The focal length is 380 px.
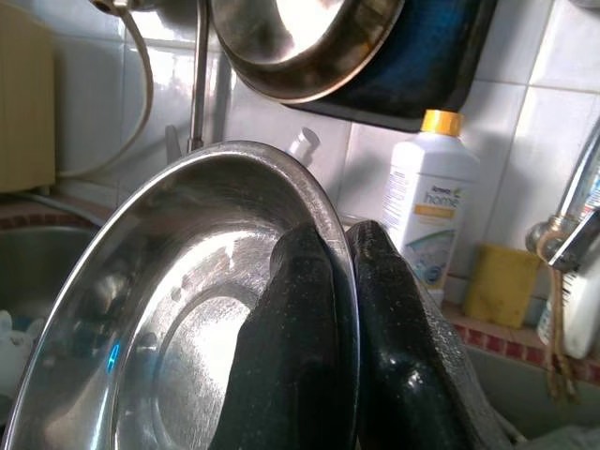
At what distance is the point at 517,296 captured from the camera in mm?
424

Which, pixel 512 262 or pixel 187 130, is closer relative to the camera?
pixel 512 262

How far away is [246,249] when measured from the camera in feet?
0.55

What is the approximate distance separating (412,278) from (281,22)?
413mm

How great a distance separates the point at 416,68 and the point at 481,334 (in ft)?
0.97

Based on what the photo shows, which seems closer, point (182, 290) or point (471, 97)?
point (182, 290)

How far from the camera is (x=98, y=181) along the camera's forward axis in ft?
2.12

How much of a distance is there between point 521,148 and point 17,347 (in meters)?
0.59

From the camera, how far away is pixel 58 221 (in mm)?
565

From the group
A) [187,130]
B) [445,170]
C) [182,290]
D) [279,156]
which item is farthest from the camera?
[187,130]

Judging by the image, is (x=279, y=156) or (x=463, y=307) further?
(x=463, y=307)

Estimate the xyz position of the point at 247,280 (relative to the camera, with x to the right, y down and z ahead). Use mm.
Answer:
(-22, 26, 160)

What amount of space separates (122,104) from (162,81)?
0.284 ft

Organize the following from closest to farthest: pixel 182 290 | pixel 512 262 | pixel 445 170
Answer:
1. pixel 182 290
2. pixel 445 170
3. pixel 512 262

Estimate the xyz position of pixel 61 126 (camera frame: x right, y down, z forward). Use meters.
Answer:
(-0.411, -0.162, 0.651)

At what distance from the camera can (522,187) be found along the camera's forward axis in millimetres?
434

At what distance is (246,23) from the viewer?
1.449ft

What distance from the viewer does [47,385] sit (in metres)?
0.16

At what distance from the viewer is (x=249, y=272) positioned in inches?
6.34

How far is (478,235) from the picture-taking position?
45.6 centimetres

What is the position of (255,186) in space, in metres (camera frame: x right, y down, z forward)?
(-0.016, -0.013, 0.143)

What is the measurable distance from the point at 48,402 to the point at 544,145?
1.606ft
